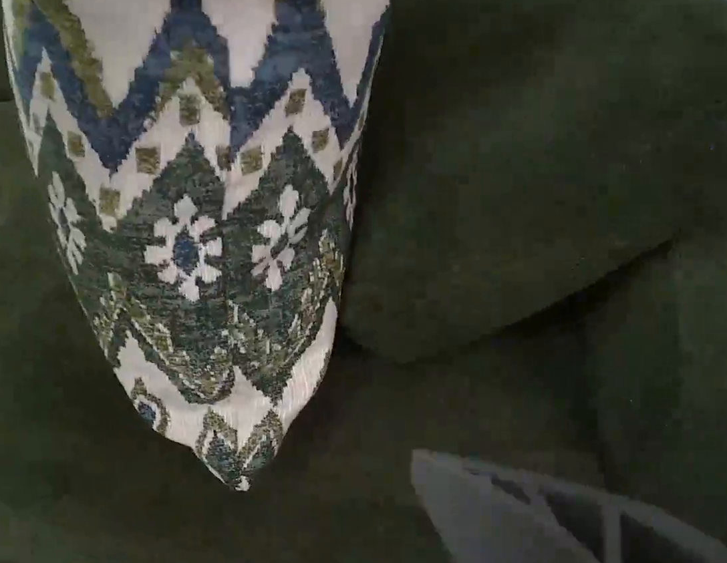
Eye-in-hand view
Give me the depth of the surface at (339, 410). 46.1cm
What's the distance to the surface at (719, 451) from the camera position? 38.4cm
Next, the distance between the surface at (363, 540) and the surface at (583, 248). 24.6cm
